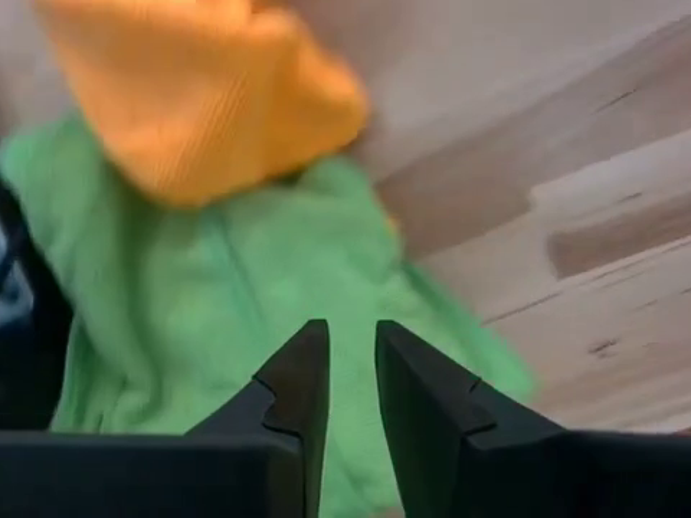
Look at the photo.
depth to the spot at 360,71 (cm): 20.6
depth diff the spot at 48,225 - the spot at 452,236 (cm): -4.2
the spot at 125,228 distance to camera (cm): 18.3
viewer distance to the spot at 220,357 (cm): 18.6
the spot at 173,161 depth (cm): 16.6
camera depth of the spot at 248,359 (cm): 18.4
